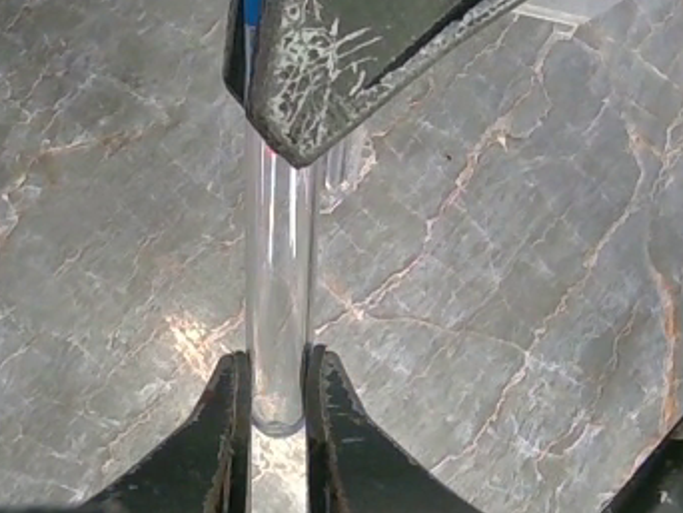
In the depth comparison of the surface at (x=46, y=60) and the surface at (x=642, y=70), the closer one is the surface at (x=46, y=60).
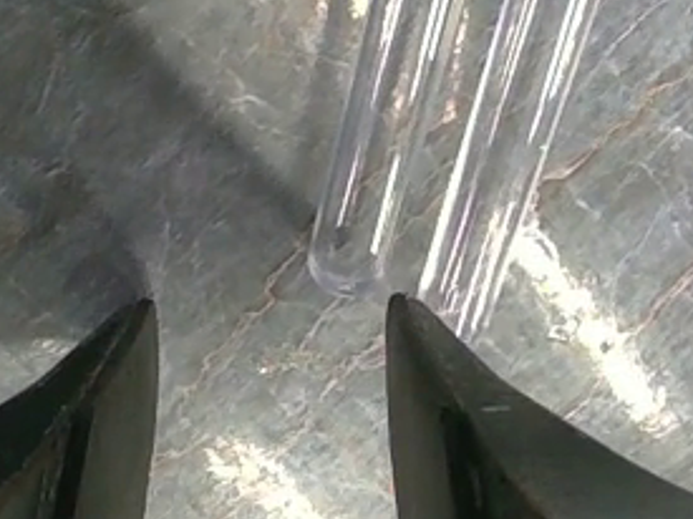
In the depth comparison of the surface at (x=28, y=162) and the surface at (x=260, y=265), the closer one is the surface at (x=28, y=162).
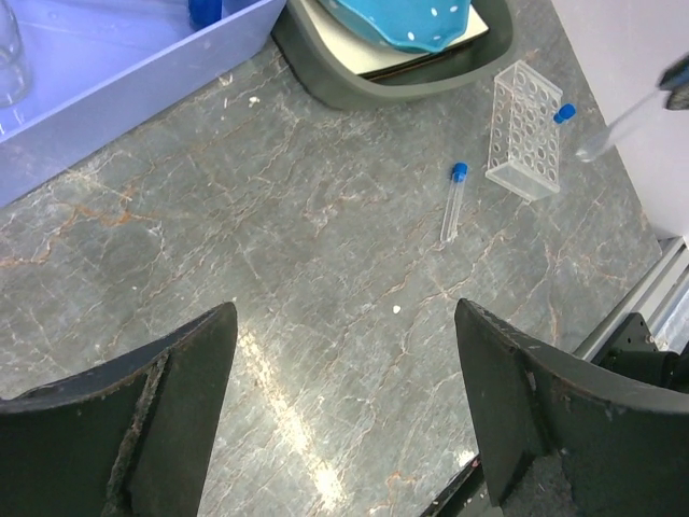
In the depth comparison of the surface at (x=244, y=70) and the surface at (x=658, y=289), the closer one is the surface at (x=244, y=70).
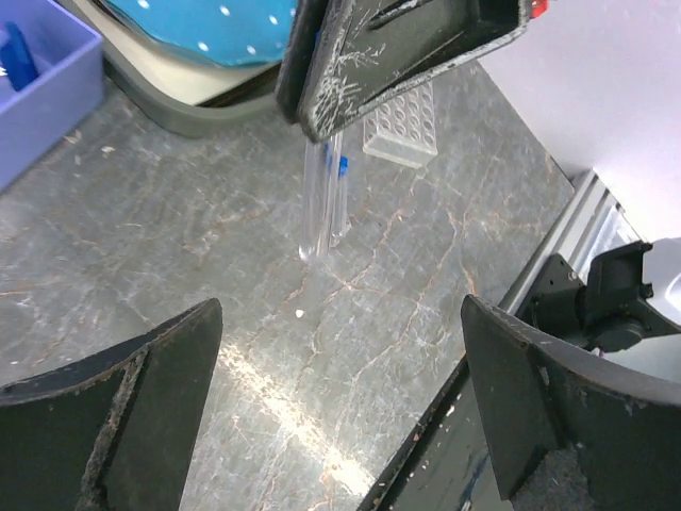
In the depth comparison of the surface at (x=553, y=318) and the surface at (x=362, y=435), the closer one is the surface at (x=362, y=435).
